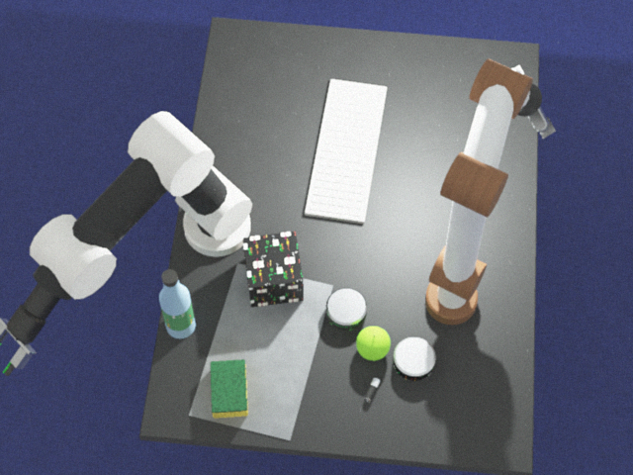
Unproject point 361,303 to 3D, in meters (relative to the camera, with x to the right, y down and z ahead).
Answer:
(0.093, 0.136, 2.516)

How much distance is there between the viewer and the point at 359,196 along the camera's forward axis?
2658 mm

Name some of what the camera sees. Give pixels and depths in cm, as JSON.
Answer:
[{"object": "can", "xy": [346, 309], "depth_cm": 251.0}, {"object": "keyboard", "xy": [346, 151], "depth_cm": 271.6}]

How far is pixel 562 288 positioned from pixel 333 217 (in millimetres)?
910

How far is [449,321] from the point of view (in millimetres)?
2515

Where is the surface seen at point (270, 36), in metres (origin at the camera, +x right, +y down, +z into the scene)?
(-0.109, -0.476, 2.882)

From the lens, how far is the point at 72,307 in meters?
3.244

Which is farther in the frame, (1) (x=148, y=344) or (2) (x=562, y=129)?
(2) (x=562, y=129)

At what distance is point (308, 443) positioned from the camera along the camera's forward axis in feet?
7.915

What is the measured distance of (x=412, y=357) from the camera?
2.462 meters

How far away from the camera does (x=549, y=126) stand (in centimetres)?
234.8

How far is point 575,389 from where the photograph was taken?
3142mm

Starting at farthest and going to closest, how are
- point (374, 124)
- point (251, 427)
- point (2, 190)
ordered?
point (2, 190)
point (374, 124)
point (251, 427)

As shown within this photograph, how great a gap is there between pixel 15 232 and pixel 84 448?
0.664 meters

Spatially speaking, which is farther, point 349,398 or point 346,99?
point 346,99

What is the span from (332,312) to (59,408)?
95.9 cm

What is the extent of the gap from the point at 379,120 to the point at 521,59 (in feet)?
1.258

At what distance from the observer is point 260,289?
8.133 feet
